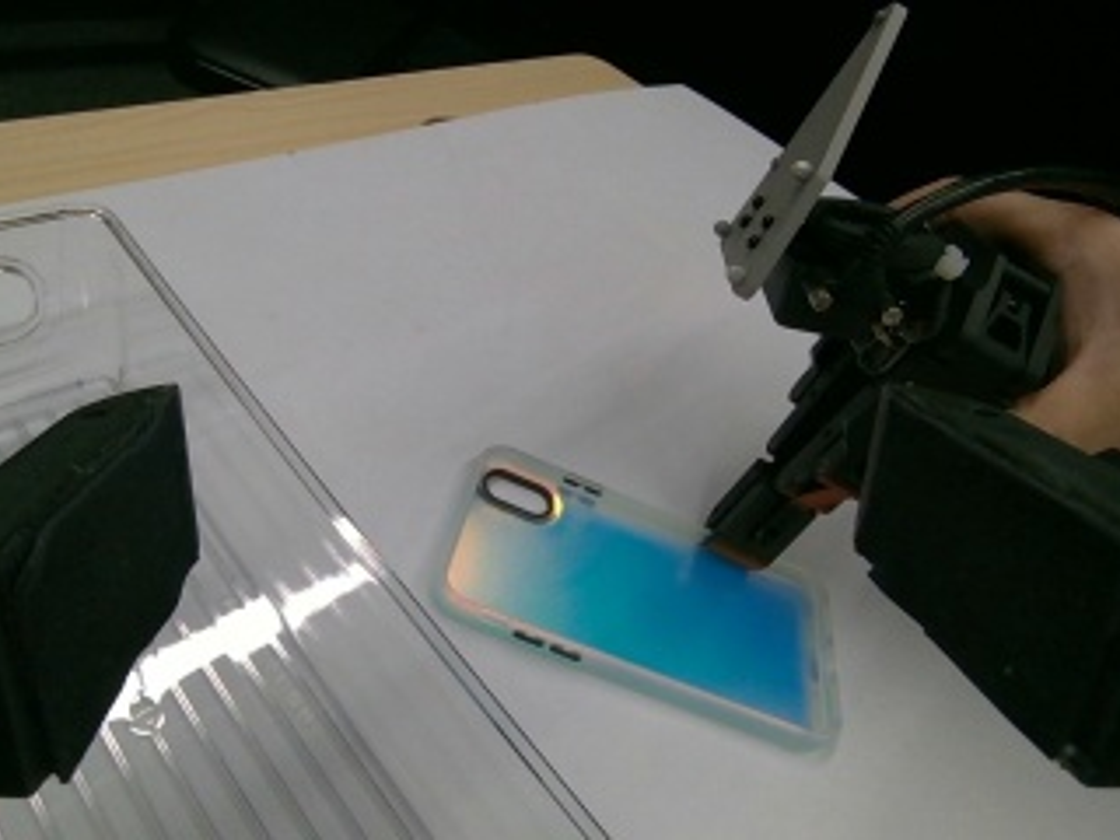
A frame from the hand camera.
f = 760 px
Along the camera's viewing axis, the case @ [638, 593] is 28 cm out.
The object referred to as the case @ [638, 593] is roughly 15 cm long.
